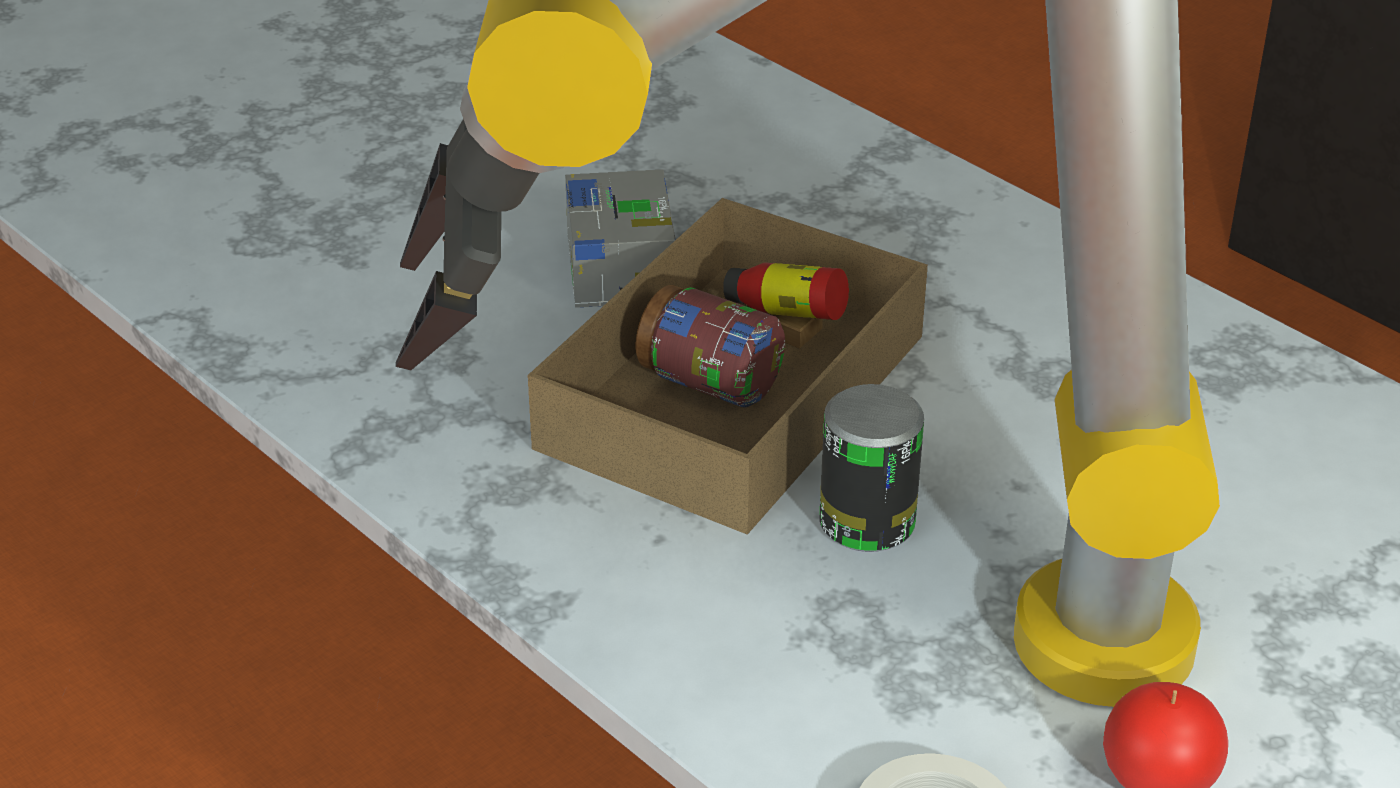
depth at the jar @ (710, 344): 1.77 meters
viewer distance to the box @ (614, 230): 1.90 meters
farther from camera (point (400, 625) vs the can @ (870, 467)): point (400, 625)
camera depth of the bottle @ (789, 290): 1.83 meters
point (665, 121) depth: 2.17 meters
point (1082, 352) camera range: 1.41 meters
